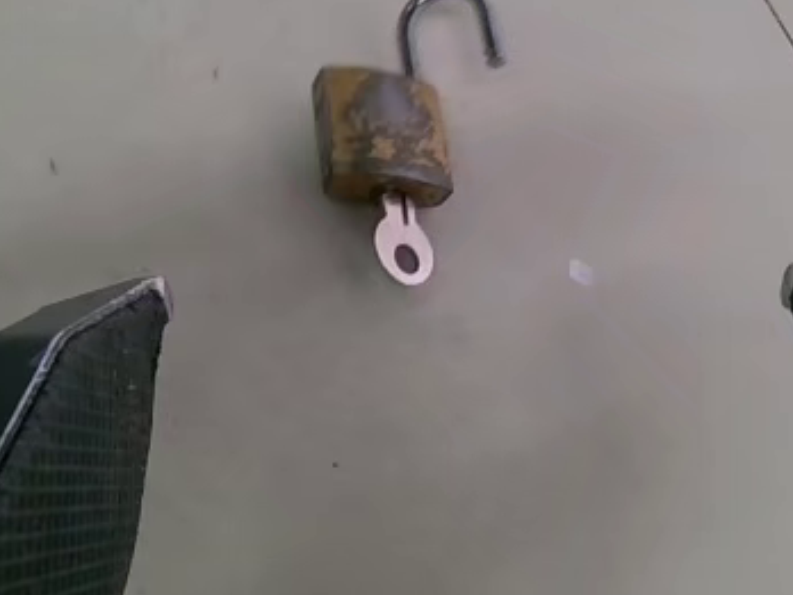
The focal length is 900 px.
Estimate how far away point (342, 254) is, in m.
0.16
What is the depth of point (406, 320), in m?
0.15
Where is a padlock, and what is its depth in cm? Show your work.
Location: (377, 119)
Endpoints: (312, 87), (446, 133)
Size in the image = sqrt((446 - 312)^2 + (133 - 87)^2) = 142 px
Actual size: about 2.5 cm
Distance from the camera = focal length * actual size / size in the image = 900 * 2.5 / 142 = 15.8 cm
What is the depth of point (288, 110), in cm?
16.9
